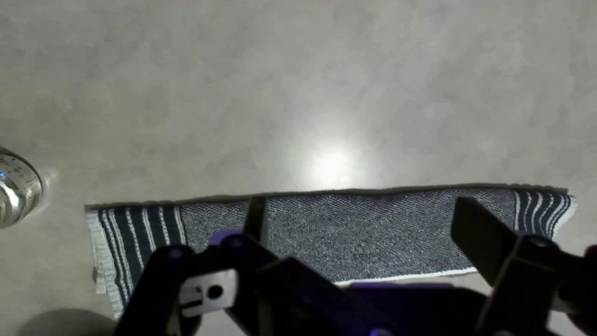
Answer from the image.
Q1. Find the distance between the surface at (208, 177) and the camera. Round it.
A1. The camera is 43 centimeters from the surface at (208, 177).

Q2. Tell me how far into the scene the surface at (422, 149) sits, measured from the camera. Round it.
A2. Approximately 46 centimeters.

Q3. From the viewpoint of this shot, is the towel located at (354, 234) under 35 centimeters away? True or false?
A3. false

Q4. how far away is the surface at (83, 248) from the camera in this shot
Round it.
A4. Its depth is about 44 centimeters.

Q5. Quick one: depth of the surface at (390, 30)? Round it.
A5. Roughly 40 centimeters from the viewpoint.

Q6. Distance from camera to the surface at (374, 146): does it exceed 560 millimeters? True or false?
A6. false

